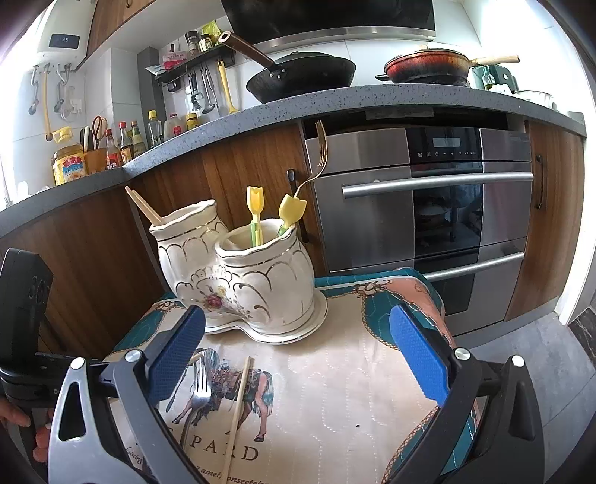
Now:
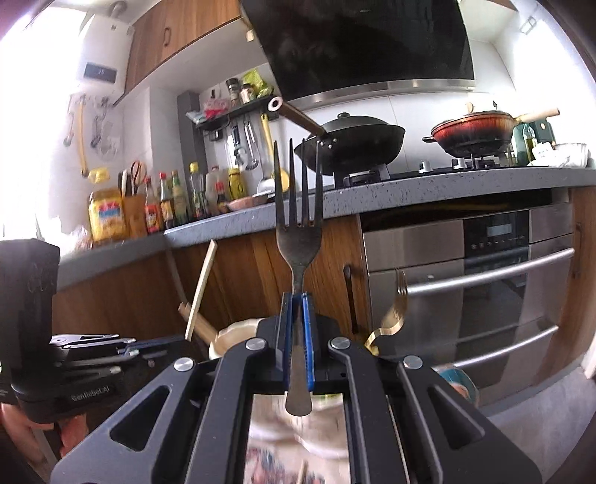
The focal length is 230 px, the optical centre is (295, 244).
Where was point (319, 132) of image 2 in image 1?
[268, 63]
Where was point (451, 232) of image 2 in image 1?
[394, 139]
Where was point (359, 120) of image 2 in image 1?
[309, 54]
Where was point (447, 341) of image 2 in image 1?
[404, 255]
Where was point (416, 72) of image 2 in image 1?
[376, 20]
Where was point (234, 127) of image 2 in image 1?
[192, 76]
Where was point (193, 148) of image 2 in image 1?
[152, 100]
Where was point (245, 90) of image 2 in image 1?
[203, 40]
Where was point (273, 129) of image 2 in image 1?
[230, 74]
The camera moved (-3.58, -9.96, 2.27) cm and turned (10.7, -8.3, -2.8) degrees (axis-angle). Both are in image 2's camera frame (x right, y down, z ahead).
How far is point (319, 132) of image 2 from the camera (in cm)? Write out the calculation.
Match in image 1: (268, 63)
Lens distortion: too large to triangulate
Depth ≈ 49.2 cm
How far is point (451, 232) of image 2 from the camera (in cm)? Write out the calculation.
Match in image 1: (394, 139)
Lens distortion: too large to triangulate
Depth ≈ 35.5 cm
